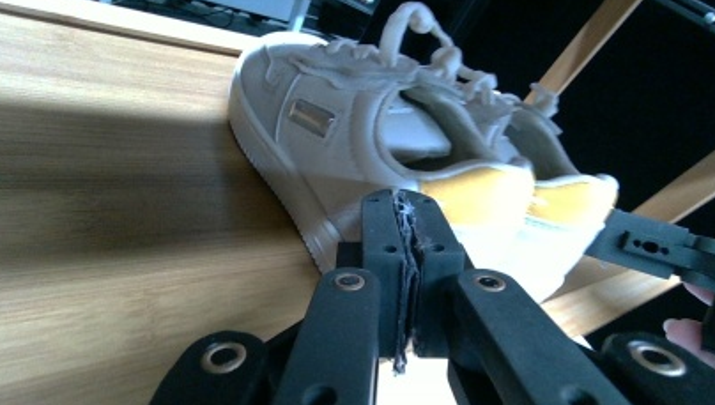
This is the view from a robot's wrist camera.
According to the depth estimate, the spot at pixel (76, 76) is 16.0 cm from the camera.
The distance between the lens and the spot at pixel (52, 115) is 14.1 cm.
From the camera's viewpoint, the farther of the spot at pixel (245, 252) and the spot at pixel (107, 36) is the spot at pixel (107, 36).
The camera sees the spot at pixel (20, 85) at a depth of 14.5 cm.
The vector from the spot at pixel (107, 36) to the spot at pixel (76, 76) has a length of 3.9 cm.
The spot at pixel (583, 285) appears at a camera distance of 21.0 cm.
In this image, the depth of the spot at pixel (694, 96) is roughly 89.6 cm.
